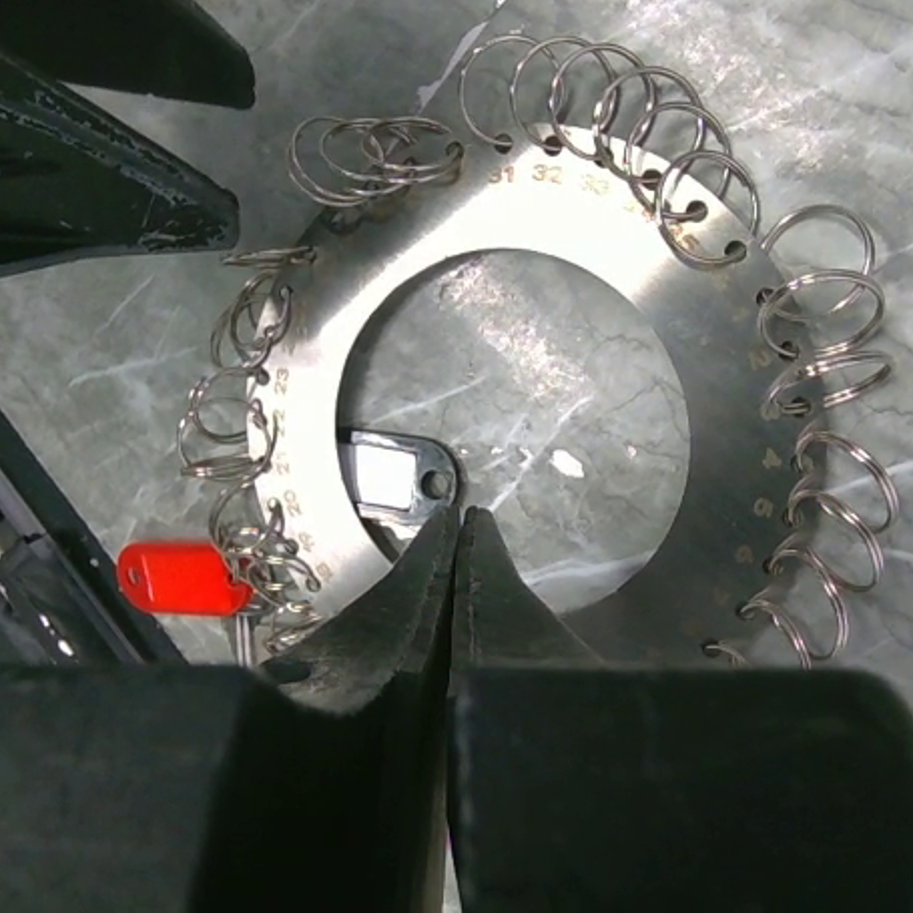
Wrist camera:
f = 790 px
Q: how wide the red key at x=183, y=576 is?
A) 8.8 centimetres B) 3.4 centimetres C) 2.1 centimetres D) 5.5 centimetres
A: C)
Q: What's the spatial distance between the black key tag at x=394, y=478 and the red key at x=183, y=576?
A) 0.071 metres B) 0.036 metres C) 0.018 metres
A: A)
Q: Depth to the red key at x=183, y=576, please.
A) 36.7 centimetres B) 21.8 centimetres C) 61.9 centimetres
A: B)
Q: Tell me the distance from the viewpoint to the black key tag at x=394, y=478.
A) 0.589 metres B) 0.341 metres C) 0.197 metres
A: C)
